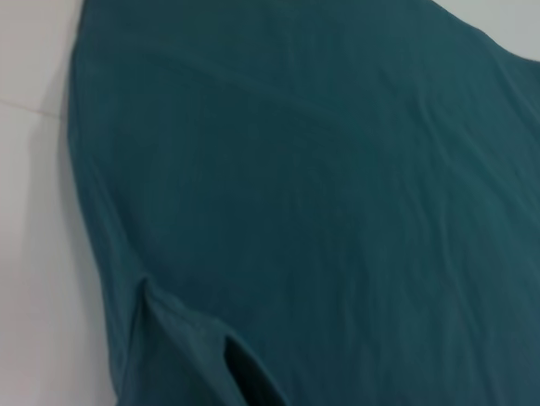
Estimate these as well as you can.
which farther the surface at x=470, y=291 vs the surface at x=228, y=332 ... surface at x=470, y=291
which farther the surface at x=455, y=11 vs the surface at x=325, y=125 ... surface at x=455, y=11
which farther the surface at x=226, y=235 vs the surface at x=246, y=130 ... surface at x=246, y=130
